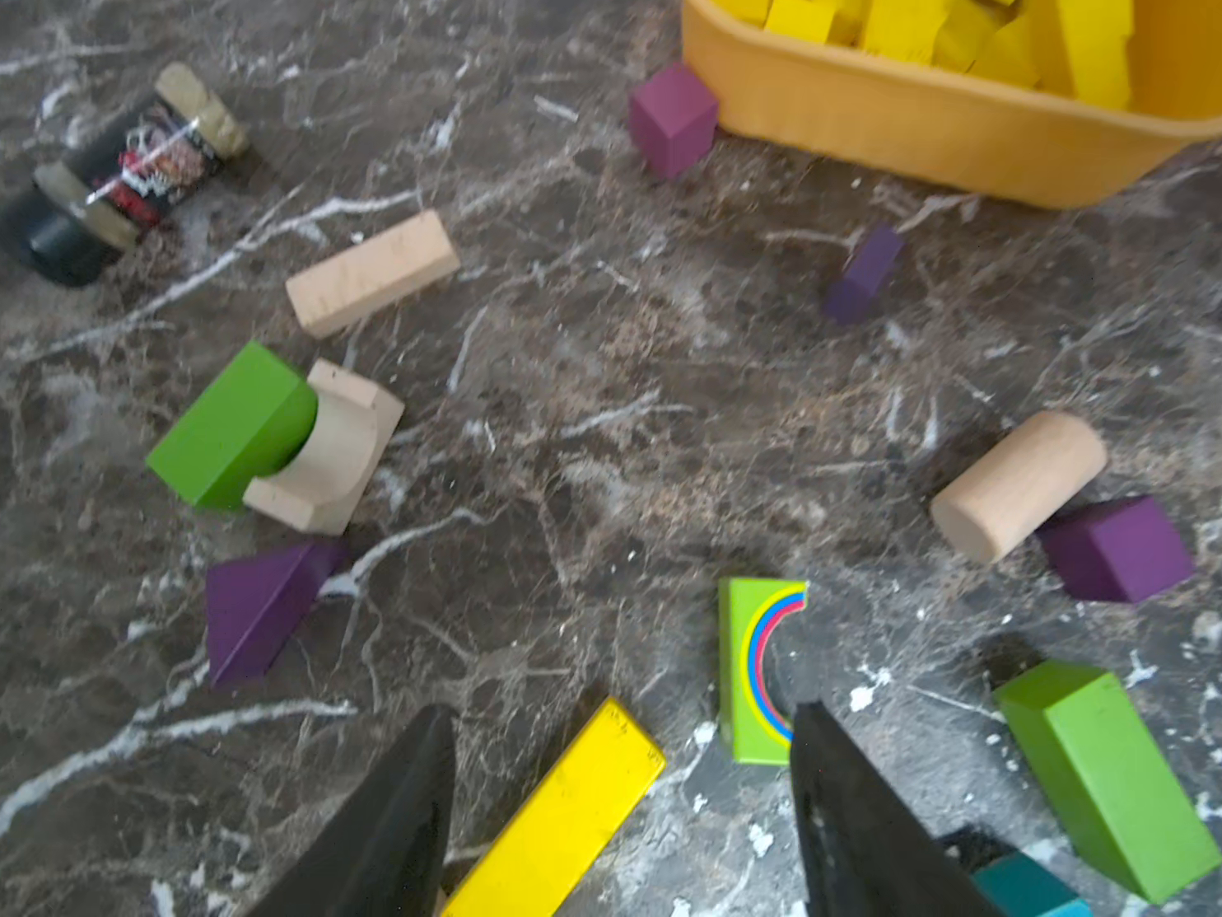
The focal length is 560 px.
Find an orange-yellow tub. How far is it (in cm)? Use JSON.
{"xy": [981, 136], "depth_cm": 23.0}
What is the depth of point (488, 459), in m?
0.247
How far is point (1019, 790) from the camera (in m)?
0.212
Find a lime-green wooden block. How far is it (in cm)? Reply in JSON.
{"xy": [1112, 788], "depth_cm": 18.6}
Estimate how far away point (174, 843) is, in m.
0.213
